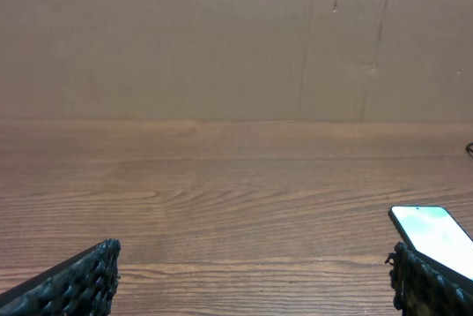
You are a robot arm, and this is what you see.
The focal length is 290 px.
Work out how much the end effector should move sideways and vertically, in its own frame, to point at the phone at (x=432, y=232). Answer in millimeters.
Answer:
You'd move 208 millimeters right and 159 millimeters down.
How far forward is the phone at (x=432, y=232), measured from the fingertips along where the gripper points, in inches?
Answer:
Looks like 7.8 inches.
